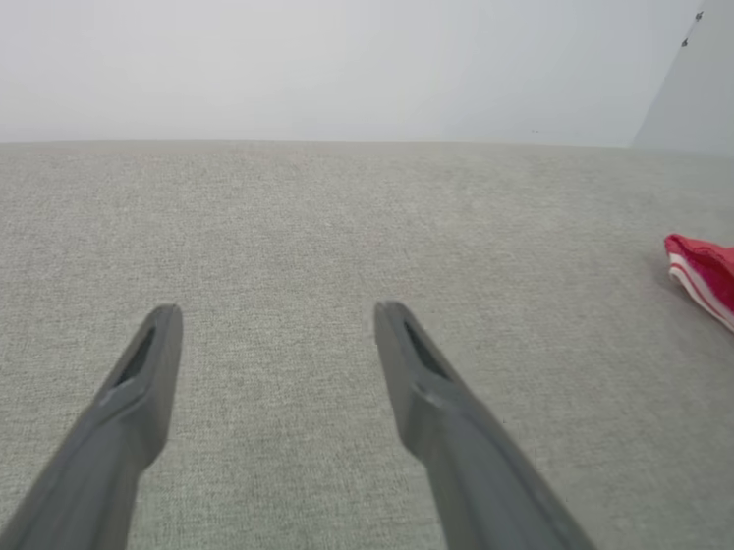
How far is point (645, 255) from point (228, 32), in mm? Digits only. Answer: 448
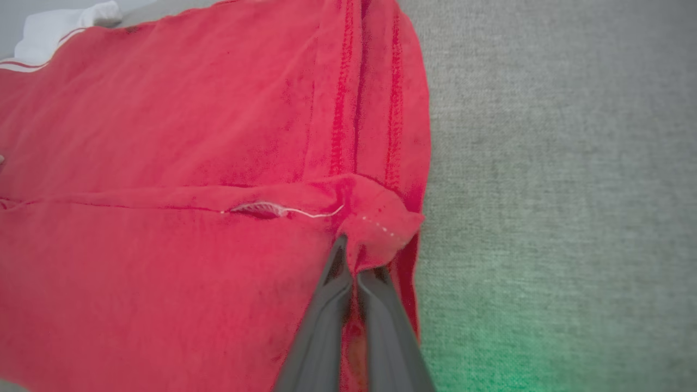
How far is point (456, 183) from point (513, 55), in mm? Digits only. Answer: 72
